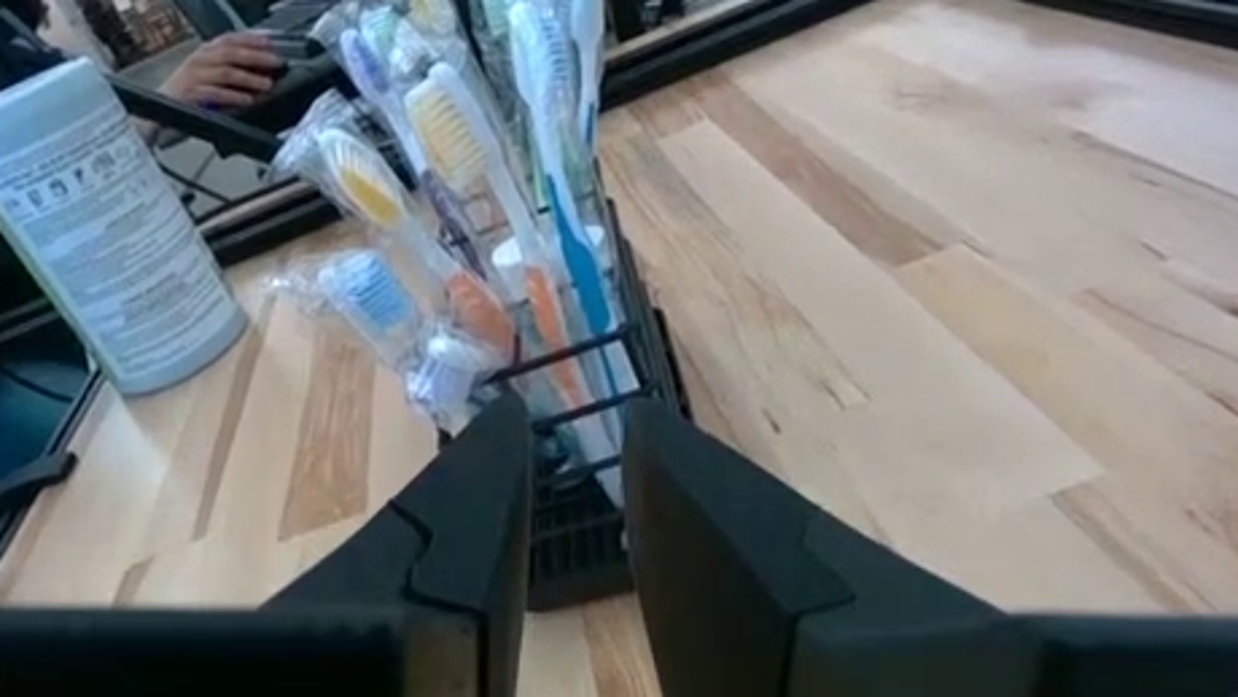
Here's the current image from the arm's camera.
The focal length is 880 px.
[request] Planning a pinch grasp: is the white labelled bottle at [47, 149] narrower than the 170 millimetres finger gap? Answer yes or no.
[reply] yes
